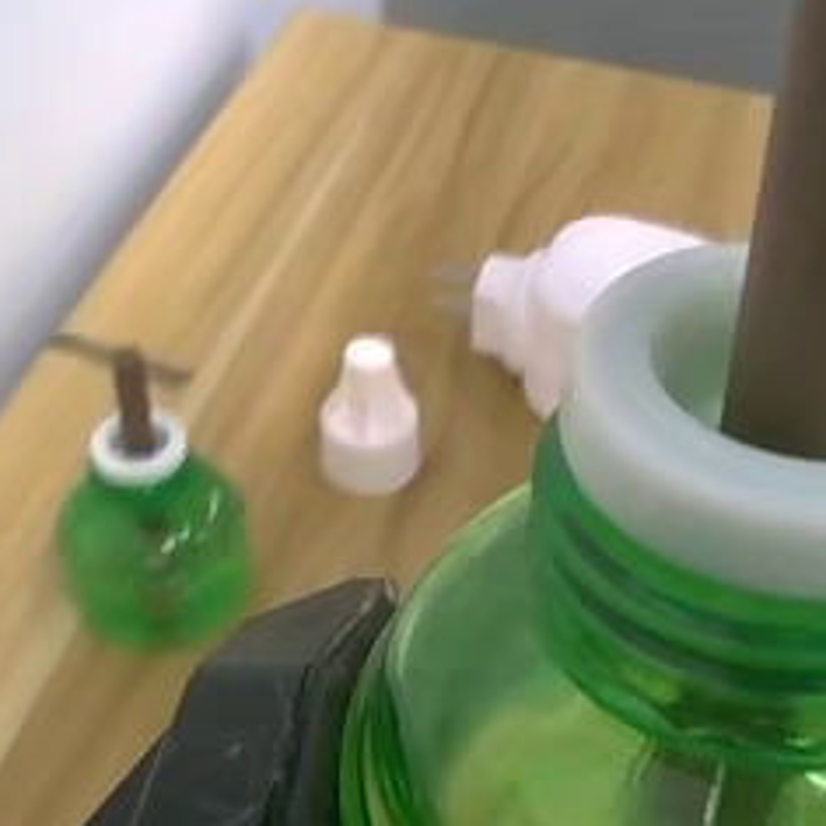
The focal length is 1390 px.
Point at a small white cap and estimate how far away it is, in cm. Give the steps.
Position in the image: (376, 411)
Endpoints: (371, 337), (371, 495)
Apparent span = 495 - 337 = 158 px
True span ≈ 3.9 cm
Depth = focal length × true span / apparent span = 1390 × 3.9 / 158 = 34.3 cm
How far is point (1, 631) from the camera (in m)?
0.313
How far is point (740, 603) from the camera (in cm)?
6.2
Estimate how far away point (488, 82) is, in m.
0.500
